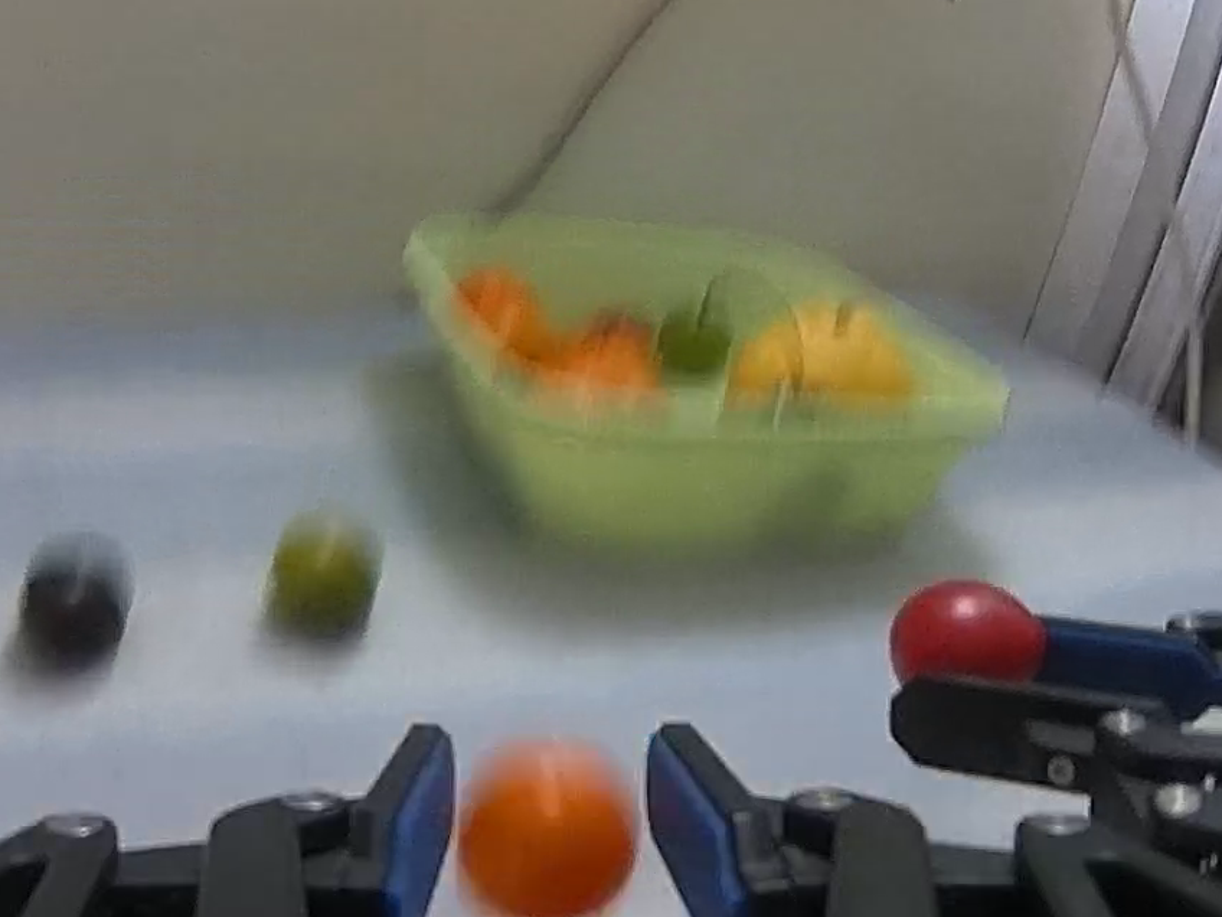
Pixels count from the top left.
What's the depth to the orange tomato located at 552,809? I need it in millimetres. The distance between the lens and the orange tomato located at 552,809 is 142 mm.
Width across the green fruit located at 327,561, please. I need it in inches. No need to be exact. The real-world width of the green fruit located at 327,561 is close to 1 in.
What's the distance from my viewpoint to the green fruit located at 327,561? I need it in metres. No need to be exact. The estimated depth of the green fruit located at 327,561 from the camera is 0.24 m.
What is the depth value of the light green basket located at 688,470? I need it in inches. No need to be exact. Seen from the camera, the light green basket located at 688,470 lies at a depth of 11 in.
